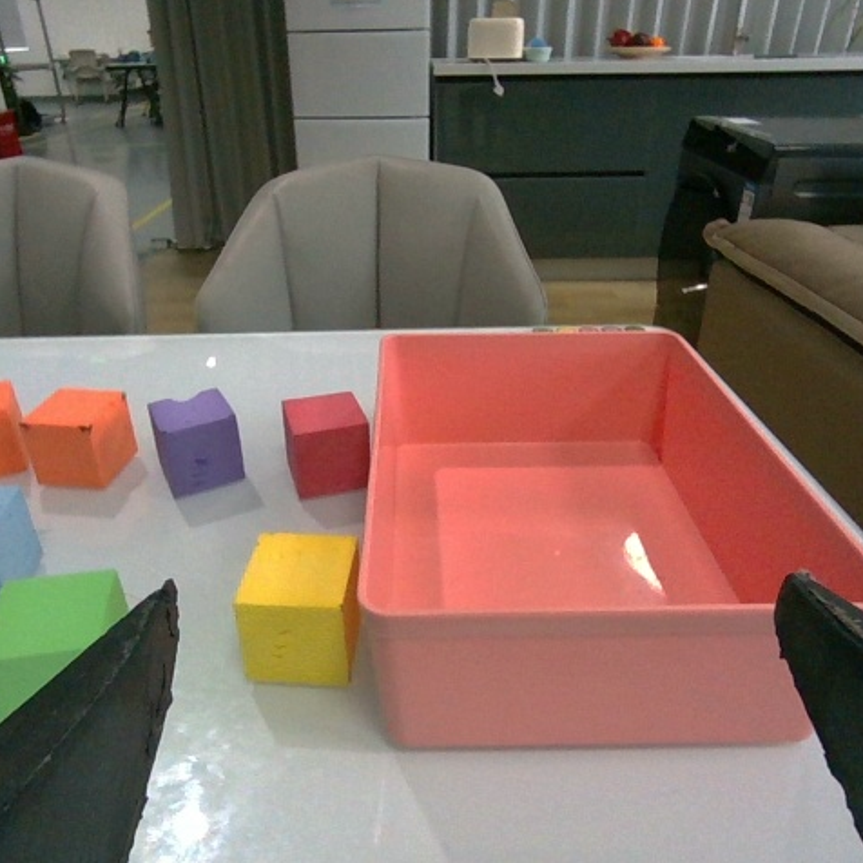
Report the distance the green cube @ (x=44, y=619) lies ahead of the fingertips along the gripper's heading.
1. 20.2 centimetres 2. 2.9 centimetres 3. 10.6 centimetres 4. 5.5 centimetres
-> 1. 20.2 centimetres
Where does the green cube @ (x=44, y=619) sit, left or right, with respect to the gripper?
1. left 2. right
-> 1. left
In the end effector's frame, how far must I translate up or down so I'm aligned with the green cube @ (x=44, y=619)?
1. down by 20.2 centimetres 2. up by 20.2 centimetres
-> 1. down by 20.2 centimetres
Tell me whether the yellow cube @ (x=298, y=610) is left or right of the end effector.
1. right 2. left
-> 2. left
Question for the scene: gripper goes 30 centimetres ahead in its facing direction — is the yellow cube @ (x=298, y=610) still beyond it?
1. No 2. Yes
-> 1. No
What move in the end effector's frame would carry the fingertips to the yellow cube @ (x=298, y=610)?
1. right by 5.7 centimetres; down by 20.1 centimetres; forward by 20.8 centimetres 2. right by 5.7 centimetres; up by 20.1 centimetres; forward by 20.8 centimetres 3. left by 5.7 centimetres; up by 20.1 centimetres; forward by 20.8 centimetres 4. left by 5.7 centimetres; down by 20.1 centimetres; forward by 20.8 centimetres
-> 4. left by 5.7 centimetres; down by 20.1 centimetres; forward by 20.8 centimetres
